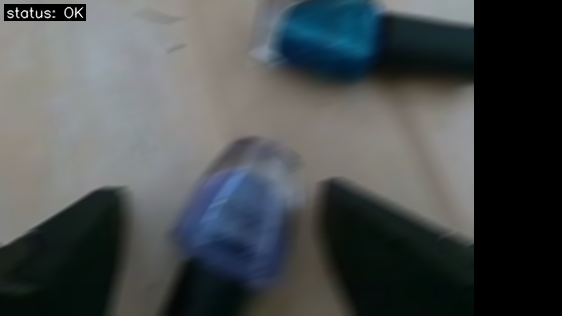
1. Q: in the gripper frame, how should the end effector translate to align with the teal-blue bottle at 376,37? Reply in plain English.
Approximately 3.9 cm to the right and 3.8 cm up.
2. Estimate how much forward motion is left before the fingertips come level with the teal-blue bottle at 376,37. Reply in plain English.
It's 1.3 cm.
